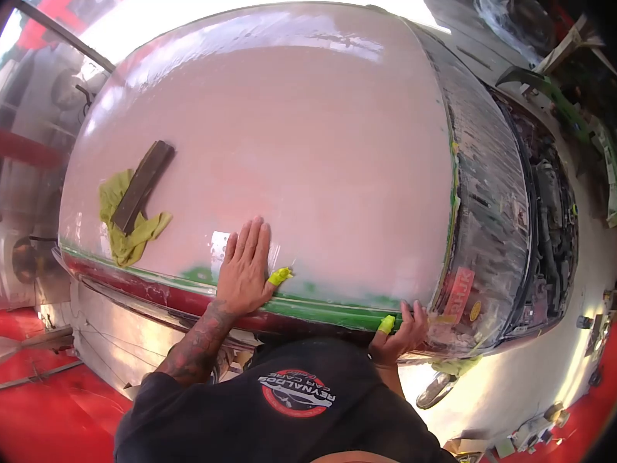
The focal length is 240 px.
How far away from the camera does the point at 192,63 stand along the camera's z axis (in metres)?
0.494

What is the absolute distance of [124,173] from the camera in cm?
46.2

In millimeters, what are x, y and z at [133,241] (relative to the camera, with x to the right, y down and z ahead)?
(-400, 21, 439)

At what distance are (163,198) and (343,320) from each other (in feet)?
1.499

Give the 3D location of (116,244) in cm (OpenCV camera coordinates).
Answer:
(-46.1, 2.9, 43.6)

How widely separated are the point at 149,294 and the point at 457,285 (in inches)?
28.97

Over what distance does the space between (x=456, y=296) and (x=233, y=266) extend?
0.509 m

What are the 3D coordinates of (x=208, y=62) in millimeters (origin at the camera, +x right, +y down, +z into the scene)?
(-265, -471, 489)

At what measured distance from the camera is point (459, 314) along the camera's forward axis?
505 millimetres

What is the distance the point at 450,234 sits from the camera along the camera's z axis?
449 mm

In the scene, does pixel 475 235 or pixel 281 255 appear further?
pixel 475 235

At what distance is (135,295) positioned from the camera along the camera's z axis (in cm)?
48.0

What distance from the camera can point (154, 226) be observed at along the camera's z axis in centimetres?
43.8

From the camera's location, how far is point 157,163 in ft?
1.457

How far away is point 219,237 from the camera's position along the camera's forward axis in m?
0.431

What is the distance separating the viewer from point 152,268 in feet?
1.474

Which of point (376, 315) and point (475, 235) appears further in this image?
point (475, 235)

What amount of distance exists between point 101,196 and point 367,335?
2.474 ft

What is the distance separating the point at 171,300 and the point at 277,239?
0.939ft

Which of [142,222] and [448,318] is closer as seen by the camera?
[142,222]

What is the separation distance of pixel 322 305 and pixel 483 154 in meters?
0.643
